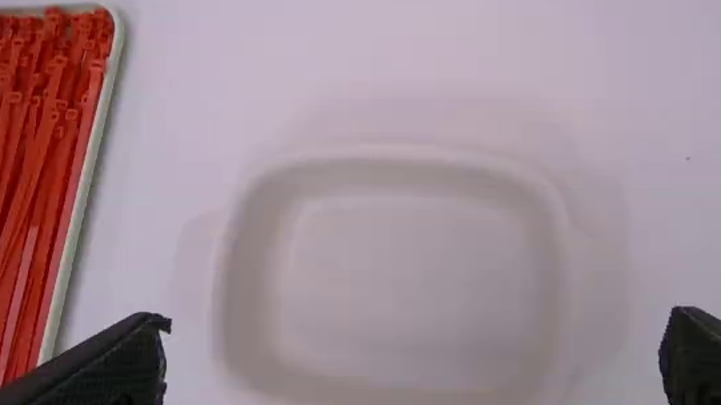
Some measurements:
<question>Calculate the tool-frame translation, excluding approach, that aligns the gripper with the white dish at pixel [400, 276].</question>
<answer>9 millimetres left, 127 millimetres down.</answer>
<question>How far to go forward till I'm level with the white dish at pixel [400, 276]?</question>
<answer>171 millimetres.</answer>
